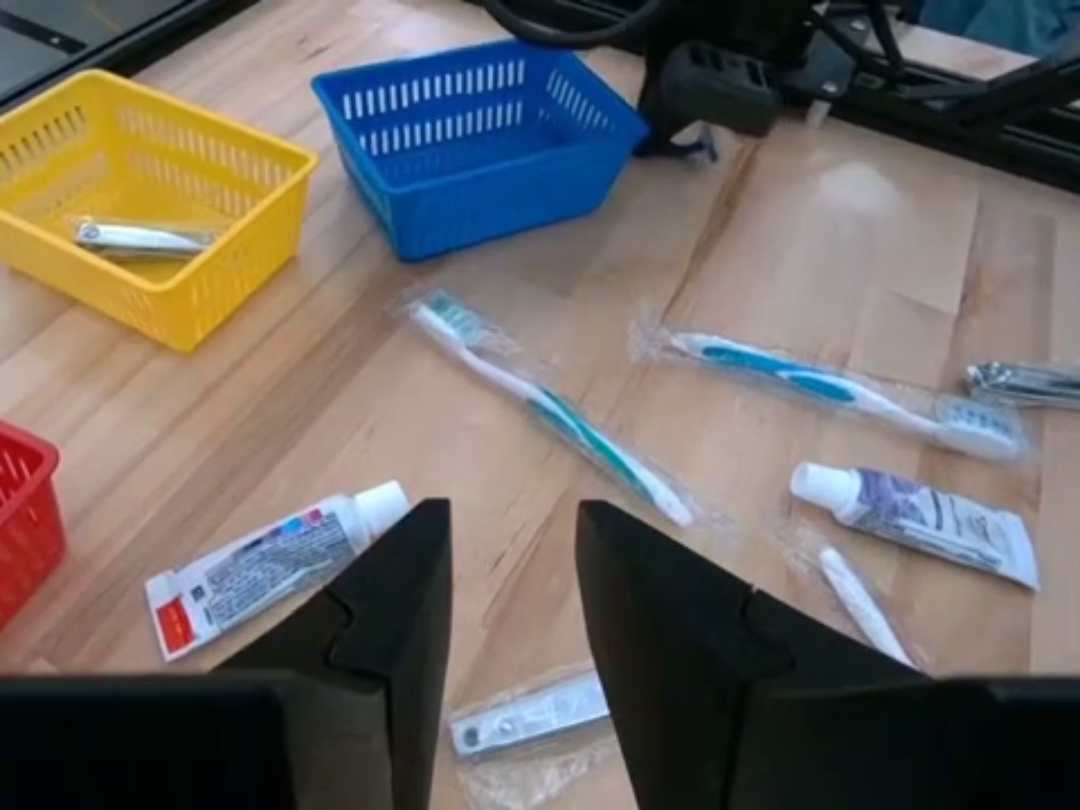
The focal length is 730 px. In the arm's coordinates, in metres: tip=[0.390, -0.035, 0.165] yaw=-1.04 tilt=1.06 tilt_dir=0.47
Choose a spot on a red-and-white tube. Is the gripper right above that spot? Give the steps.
Red-and-white tube: at (273, 568)
Going straight down, the gripper lands at: (431, 807)
Error right in the image: about -0.062 m
Error up in the image: about 0.077 m
Image right, in the arm's axes = (cos(yaw), sin(yaw)) = (cos(-1.04), sin(-1.04)) = (0.506, -0.862)
Image up, in the arm's axes = (-sin(yaw), cos(yaw)) = (0.862, 0.506)
Move = error right * image right + error up * image up = -0.062 * (0.506, -0.862) + 0.077 * (0.862, 0.506) = (0.035, 0.092) m
New position = tip + move = (0.390, -0.035) + (0.035, 0.092) = (0.425, 0.057) m
Distance to move = sqrt(0.035^2 + 0.092^2) = 0.098 m
Lined up (within 0.02 m)? 0.098 >= 0.02, so no
